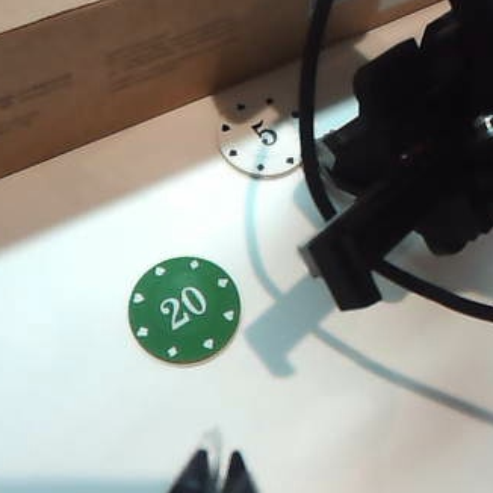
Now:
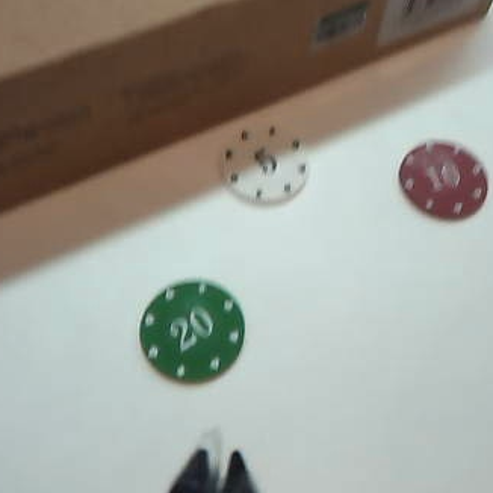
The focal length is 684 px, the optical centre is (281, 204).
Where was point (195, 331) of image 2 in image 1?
[187, 310]
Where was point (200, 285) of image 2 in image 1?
[192, 260]
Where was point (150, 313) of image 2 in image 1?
[139, 291]
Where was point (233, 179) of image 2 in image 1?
[230, 152]
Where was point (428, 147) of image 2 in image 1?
hidden
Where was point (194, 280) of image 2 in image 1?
[185, 256]
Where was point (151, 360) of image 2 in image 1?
[141, 339]
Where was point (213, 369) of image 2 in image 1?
[208, 349]
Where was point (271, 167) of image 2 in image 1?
[271, 139]
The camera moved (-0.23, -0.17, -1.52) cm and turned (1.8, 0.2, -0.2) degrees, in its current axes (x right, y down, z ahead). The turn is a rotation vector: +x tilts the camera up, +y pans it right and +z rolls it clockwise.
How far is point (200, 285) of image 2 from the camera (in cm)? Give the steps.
Match in image 1: (192, 260)
Lens distortion: small
Corrected for the turn = (192, 260) rotated by (-1.8, -0.2, 0.2) degrees = (189, 281)
Parallax in x = 189 − 200 = -11 px
Pixels from centre = 189 − 281 = -92 px
Depth = (focal length × move right − pixels from centre × move ahead) ÷ parallax = (684 × (-0.23) − (-92) × (-1.52)) ÷ (-11) = (-157.32 − 139.84) ÷ (-11) = -297.16 ÷ (-11) = 27.0 cm
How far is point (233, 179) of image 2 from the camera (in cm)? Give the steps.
Match in image 1: (230, 152)
Lens distortion: small
Corrected for the turn = (230, 152) rotated by (-1.8, -0.2, 0.2) degrees = (228, 173)
Parallax in y = 173 − 179 = -6 px, too small to triangulate
Estimated depth ≈ 28.9 cm
